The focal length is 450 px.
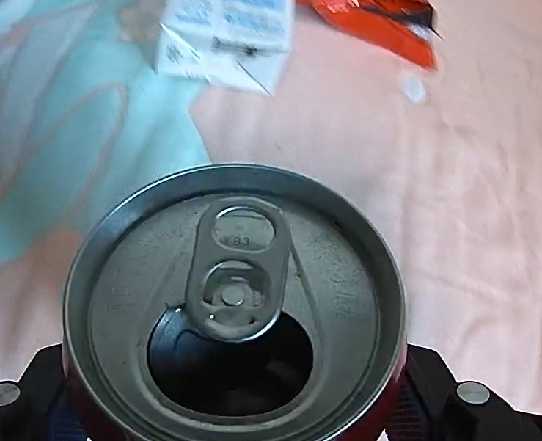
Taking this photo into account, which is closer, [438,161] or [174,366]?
[174,366]

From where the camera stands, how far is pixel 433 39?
0.296 metres

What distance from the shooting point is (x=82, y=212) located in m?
0.196

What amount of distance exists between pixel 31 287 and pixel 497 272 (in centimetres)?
24.5

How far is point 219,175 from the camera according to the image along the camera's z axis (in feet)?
0.327

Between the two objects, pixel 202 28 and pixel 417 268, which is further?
pixel 417 268

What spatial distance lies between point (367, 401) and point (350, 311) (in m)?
0.019

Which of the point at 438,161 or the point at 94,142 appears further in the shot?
the point at 438,161

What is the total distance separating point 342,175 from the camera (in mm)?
235

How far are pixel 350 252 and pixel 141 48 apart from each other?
0.196 metres

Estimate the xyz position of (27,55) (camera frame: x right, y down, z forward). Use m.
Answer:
(-0.137, -0.093, 0.216)

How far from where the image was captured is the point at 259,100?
0.240 meters

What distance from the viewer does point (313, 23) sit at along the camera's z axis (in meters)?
0.272

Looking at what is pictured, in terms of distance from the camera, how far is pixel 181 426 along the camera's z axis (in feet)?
0.235

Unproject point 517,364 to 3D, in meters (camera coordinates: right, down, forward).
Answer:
(0.142, 0.083, 0.222)

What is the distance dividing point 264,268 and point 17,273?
0.147 meters

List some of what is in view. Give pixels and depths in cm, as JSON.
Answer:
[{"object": "red can", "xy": [236, 310], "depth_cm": 8.1}]

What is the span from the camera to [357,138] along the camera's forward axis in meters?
0.247
